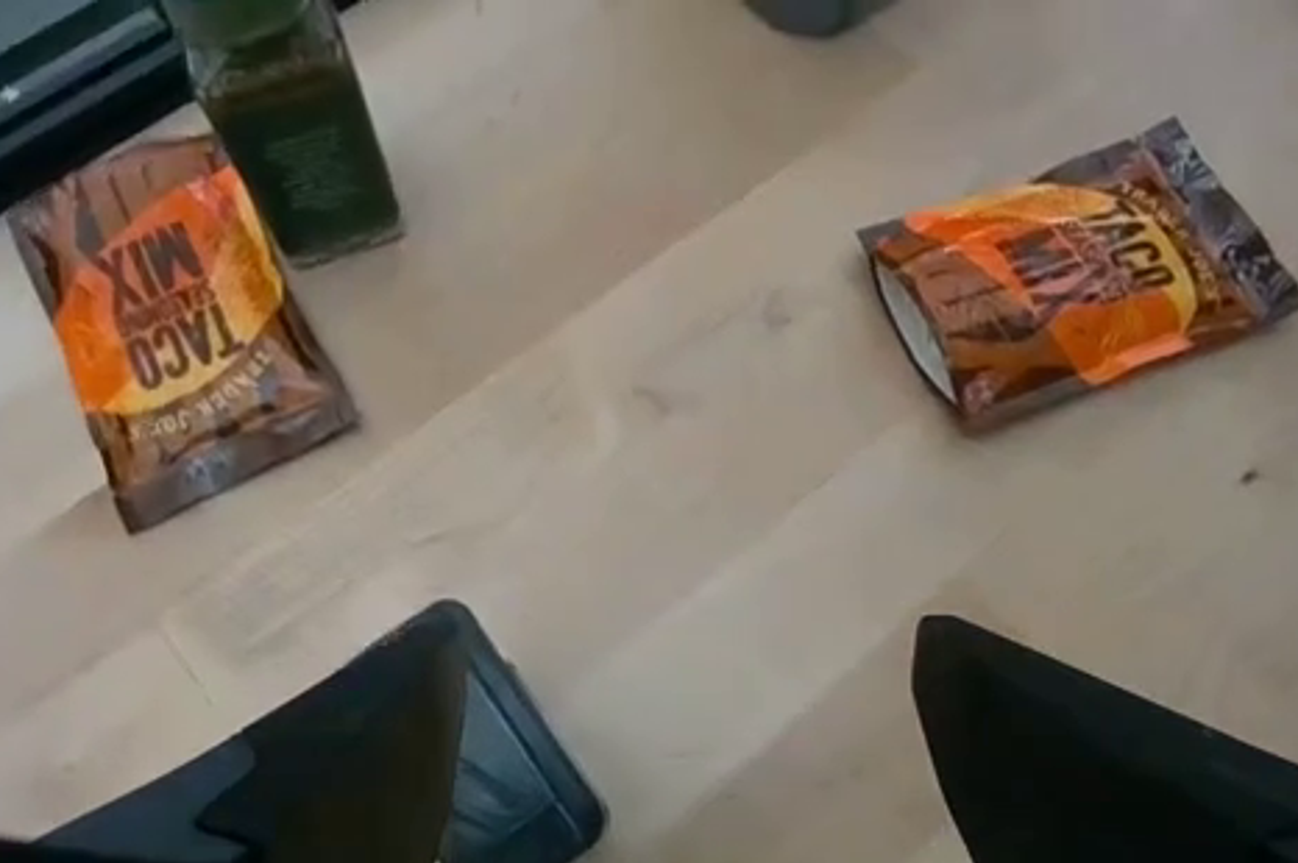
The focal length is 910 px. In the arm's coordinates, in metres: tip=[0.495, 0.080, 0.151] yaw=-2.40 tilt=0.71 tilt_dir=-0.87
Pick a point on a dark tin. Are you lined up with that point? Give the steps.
Dark tin: at (508, 803)
Going straight down, the gripper lands at: (612, 772)
Error right in the image ≈ -0.025 m
Error up in the image ≈ -0.012 m
Image right, in the arm's axes = (cos(yaw), sin(yaw)) = (cos(-2.40), sin(-2.40)) = (-0.737, -0.675)
Image up, in the arm's axes = (-sin(yaw), cos(yaw)) = (0.675, -0.737)
Move = error right * image right + error up * image up = -0.025 * (-0.737, -0.675) + (-0.012) * (0.675, -0.737) = (0.010, 0.026) m
Target = tip + move = (0.495, 0.080) + (0.010, 0.026) = (0.505, 0.106) m
Distance to move = sqrt(0.010^2 + 0.026^2) = 0.028 m
Lined up (within 0.02 m)? 0.028 >= 0.02, so no
